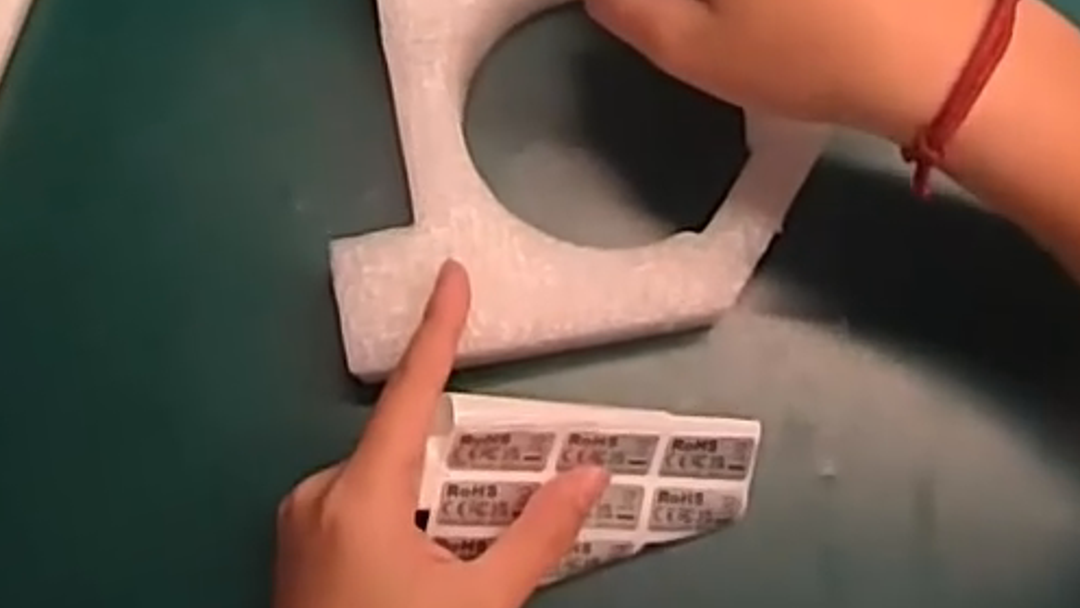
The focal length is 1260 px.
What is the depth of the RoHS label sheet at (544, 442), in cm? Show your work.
Opposite edges: (421, 478), (746, 508)
Real size: about 10.2 cm
Apparent size = sqrt((746 - 421)^2 + (508 - 478)^2) = 326 px
Distance = focal length * real size / apparent size = 1260 * 10.2 / 326 = 39.4 cm
